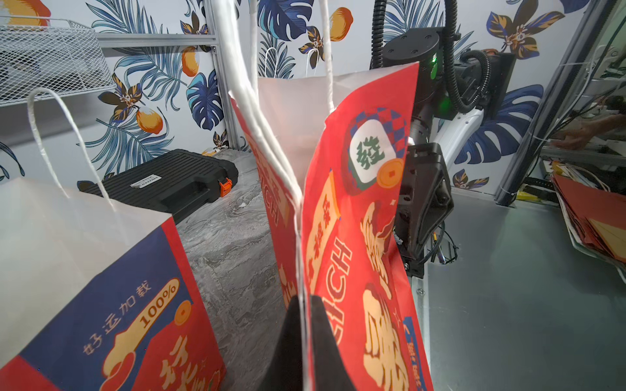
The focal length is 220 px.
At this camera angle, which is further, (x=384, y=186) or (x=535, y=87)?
(x=535, y=87)

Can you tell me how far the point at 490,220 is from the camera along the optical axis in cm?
57.4

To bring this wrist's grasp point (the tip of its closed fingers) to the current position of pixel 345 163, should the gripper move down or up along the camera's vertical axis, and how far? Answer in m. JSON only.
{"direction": "up", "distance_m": 0.063}

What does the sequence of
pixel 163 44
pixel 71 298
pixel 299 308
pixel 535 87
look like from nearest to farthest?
pixel 299 308, pixel 71 298, pixel 535 87, pixel 163 44

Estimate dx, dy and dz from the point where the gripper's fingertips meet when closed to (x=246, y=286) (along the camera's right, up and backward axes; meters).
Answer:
(-0.120, -0.133, -0.329)

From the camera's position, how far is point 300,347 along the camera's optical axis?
66 millimetres

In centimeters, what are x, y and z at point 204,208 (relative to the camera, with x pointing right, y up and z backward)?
(-29.3, -6.2, -62.1)

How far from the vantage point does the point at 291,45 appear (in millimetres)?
731

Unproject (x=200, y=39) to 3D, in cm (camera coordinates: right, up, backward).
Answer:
(-38.0, 47.7, -76.9)

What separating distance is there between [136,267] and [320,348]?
0.163 metres

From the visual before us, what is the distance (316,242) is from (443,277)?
0.455 meters

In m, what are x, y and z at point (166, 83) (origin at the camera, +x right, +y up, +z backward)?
(-0.468, 0.312, -0.723)

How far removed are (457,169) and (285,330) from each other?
0.770 meters

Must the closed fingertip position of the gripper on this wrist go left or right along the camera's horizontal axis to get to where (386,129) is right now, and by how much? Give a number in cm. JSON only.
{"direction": "right", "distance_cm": 5.0}

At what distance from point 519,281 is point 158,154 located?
1.018 metres

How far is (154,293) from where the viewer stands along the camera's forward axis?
17.9cm

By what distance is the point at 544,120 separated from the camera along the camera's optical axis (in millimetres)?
526

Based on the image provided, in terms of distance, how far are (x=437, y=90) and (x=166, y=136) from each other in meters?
0.823

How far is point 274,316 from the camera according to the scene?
0.379 m

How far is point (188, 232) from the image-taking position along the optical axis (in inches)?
21.40

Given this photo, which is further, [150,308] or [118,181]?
[118,181]

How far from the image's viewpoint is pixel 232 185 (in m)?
0.700

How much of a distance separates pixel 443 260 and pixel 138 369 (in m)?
0.514

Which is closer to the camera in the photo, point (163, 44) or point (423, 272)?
point (423, 272)

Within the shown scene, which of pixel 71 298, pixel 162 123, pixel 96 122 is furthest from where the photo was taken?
pixel 162 123

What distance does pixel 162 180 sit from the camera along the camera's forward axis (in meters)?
0.603

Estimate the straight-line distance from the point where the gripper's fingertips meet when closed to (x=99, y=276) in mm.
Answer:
140
